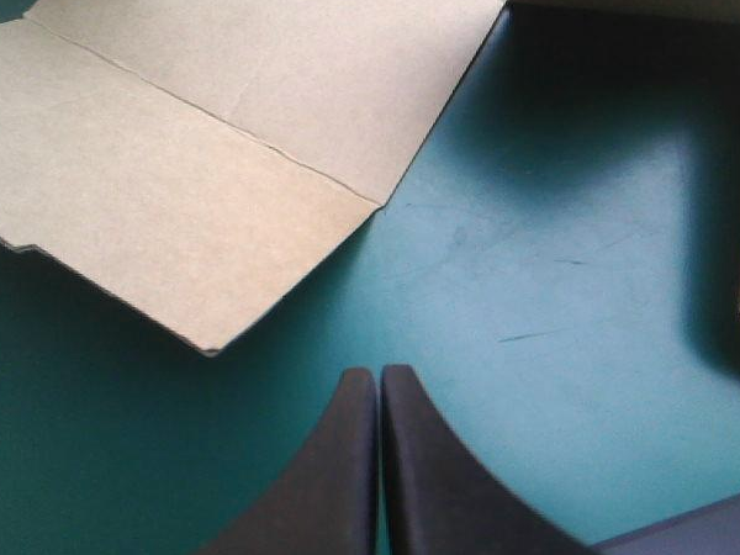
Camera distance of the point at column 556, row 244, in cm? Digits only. 22.0
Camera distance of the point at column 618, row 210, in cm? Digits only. 22.1
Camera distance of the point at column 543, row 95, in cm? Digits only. 23.3
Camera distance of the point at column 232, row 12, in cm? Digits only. 25.2
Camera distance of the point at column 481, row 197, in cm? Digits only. 22.6
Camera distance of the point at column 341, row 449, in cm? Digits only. 8.7
